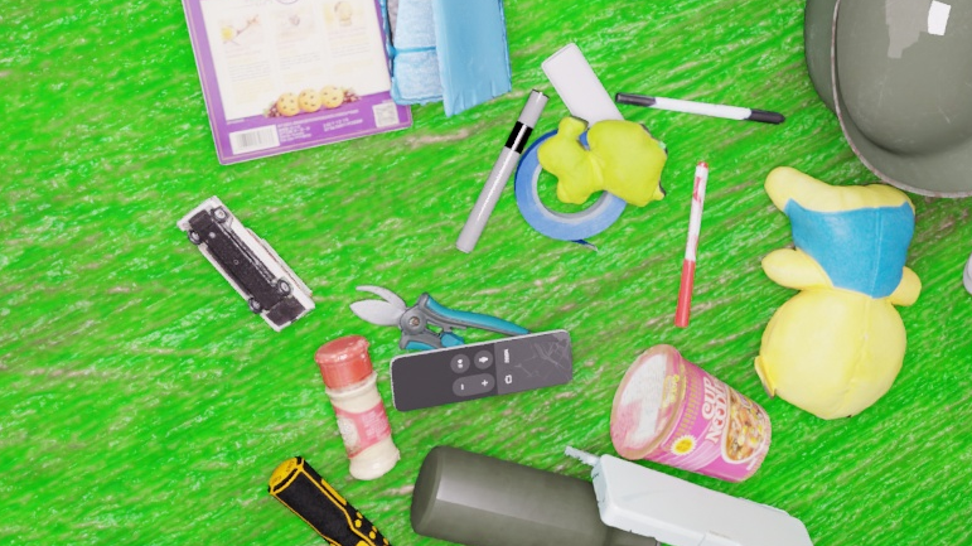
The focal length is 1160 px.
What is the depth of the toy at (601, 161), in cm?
90.5
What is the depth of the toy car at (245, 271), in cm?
86.6
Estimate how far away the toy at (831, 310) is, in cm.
98.7
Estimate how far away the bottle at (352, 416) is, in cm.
90.2
